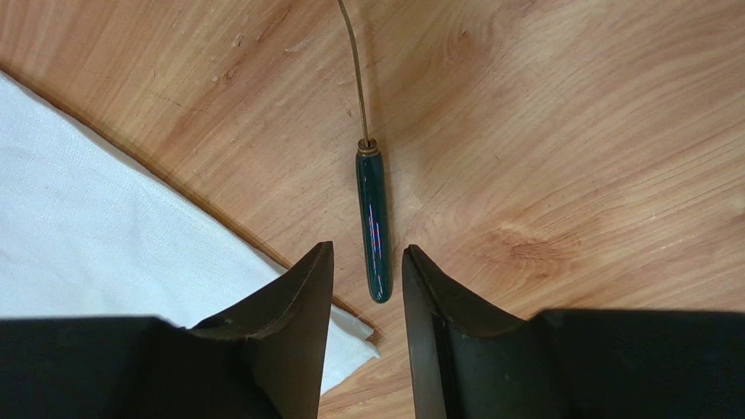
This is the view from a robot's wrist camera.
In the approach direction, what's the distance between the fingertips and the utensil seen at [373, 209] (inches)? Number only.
0.7
